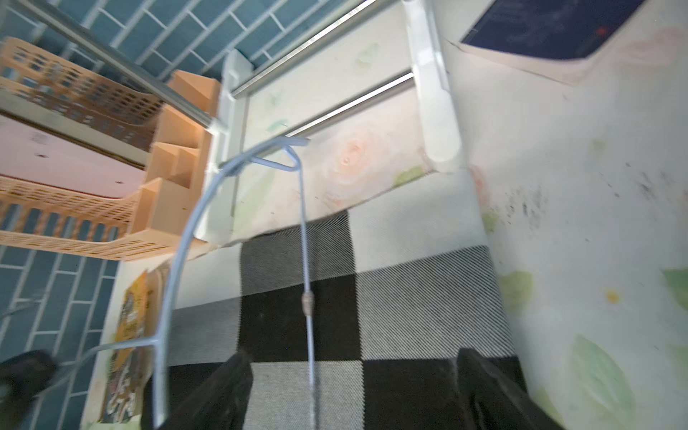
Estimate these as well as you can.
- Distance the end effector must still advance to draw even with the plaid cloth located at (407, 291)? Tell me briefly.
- Close to 4 in.
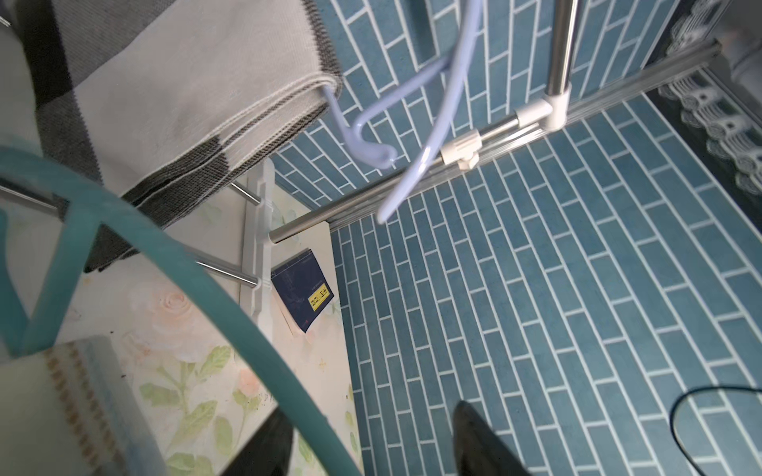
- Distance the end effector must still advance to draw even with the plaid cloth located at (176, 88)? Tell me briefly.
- Close to 5 in.
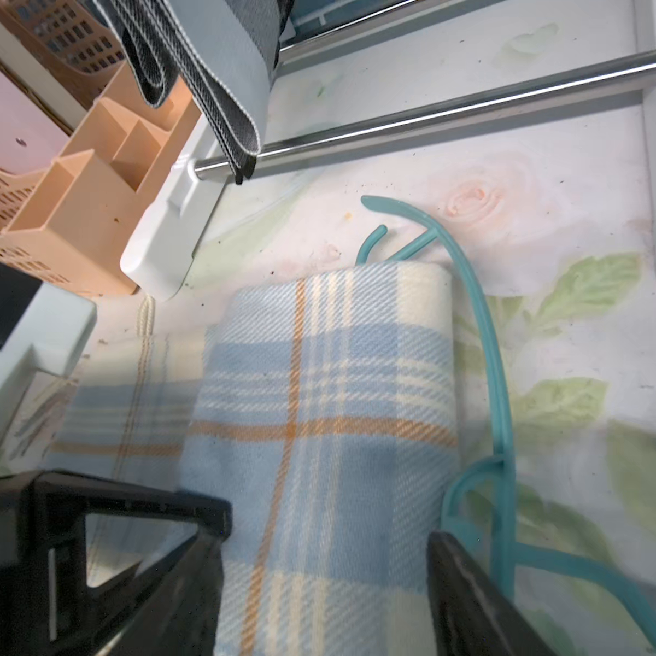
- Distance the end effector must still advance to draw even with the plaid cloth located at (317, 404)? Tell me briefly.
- Close to 4 in.
